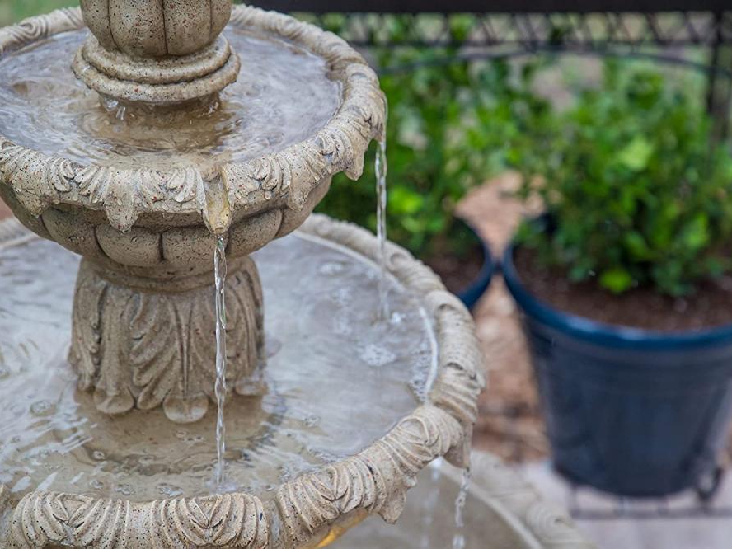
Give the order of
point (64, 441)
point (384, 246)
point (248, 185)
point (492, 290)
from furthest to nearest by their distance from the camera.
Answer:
1. point (492, 290)
2. point (384, 246)
3. point (64, 441)
4. point (248, 185)

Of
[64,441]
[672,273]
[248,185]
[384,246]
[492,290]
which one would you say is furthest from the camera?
[492,290]

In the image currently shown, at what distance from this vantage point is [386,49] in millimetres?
3667

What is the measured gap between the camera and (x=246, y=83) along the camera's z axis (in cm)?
197

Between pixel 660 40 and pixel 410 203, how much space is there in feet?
2.91

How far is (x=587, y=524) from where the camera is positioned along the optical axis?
3.76 metres

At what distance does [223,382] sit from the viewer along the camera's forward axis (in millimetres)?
1927

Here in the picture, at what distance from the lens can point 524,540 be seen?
2493 mm

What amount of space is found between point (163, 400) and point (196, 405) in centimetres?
6

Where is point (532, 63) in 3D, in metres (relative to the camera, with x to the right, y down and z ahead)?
(0.58, -0.73, 3.88)

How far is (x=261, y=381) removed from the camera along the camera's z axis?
2.10 m

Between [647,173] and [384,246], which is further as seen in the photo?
[647,173]

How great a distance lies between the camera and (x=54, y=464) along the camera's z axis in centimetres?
185

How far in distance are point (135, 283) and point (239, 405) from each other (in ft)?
1.06

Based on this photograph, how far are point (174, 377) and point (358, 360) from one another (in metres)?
0.37

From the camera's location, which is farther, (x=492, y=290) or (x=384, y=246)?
(x=492, y=290)

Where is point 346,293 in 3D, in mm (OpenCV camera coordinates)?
(-41, 40, 2340)

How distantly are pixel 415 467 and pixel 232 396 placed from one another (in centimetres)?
44

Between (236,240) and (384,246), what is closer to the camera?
(236,240)

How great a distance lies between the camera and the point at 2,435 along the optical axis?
74.7 inches

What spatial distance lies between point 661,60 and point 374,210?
1023mm

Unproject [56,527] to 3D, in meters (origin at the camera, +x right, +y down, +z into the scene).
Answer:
(-0.46, 0.37, 1.64)

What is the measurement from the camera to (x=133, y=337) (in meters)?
1.94
